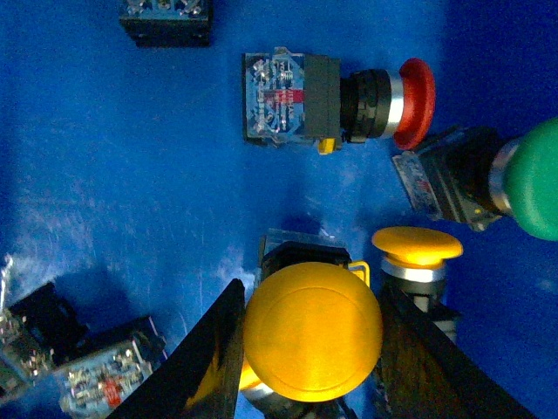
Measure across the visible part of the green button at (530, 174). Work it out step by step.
Physical size ≈ 3.1 cm
Opposite edges: (530, 131), (530, 234)
Size in the image = 234 − 131 = 103 px
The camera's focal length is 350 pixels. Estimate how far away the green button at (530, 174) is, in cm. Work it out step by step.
Depth = focal length × physical size / size in the image = 350 × 3.1 / 103 = 10.5 cm
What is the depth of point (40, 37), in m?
0.15
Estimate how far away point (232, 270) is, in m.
0.17
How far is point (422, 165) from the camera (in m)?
0.15
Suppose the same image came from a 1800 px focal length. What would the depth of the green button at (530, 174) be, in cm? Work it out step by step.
Depth = focal length × physical size / size in the image = 1800 × 3.1 / 103 = 54.2 cm
